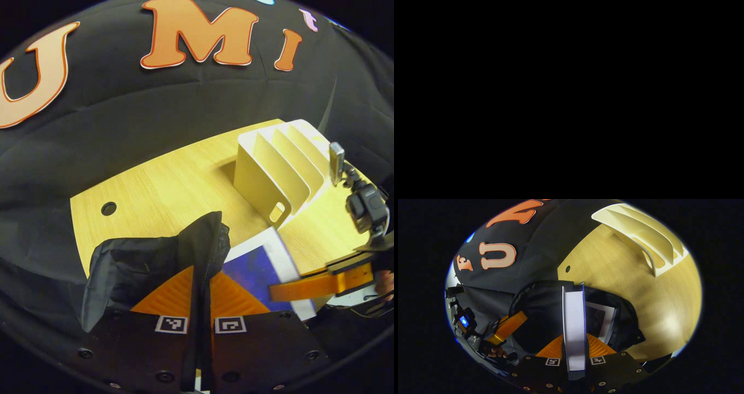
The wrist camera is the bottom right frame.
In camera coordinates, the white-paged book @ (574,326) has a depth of 13 cm.
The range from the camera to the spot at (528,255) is 46 cm.
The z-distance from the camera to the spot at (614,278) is 28 cm.
